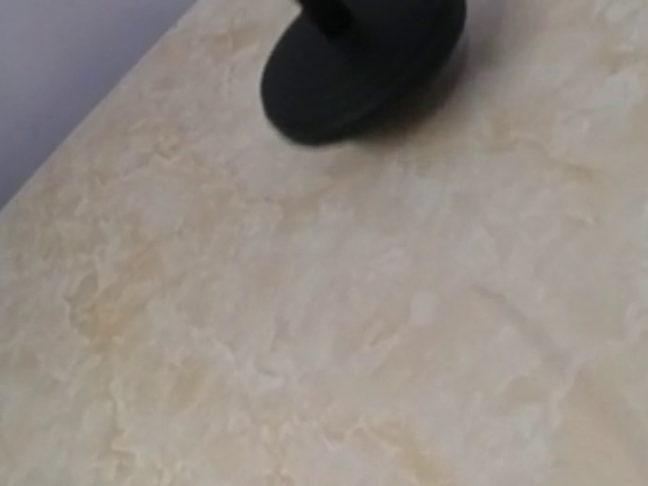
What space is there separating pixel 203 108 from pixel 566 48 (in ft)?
0.847

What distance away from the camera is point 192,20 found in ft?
2.286

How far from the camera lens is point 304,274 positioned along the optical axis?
0.455 meters

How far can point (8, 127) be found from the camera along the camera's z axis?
74.3 cm

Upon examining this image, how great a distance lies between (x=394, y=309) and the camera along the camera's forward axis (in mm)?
406

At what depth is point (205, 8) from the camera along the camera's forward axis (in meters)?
0.693

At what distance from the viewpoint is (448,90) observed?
0.466 meters

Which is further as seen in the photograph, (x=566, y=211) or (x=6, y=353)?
(x=6, y=353)

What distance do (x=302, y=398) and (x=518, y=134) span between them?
0.482ft

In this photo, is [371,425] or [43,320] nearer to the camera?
[371,425]

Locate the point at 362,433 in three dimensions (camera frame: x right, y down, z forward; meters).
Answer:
(0.015, 0.075, 0.379)

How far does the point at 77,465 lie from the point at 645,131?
319 mm

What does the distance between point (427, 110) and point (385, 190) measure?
0.154 ft

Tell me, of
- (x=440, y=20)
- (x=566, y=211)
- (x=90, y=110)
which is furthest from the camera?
(x=90, y=110)

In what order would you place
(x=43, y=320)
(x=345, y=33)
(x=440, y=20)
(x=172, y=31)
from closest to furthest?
1. (x=440, y=20)
2. (x=345, y=33)
3. (x=43, y=320)
4. (x=172, y=31)

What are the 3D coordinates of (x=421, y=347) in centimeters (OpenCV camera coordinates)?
(3.9, 4.1, 38.5)

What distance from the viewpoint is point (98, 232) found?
60.5cm

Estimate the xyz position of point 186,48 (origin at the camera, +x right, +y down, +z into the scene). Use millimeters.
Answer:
(-97, -136, 675)

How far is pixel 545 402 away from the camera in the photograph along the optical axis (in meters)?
0.333

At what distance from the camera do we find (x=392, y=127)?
0.476 metres

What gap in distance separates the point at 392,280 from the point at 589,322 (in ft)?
0.330

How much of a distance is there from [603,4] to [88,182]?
37.0 centimetres

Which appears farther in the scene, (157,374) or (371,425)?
(157,374)
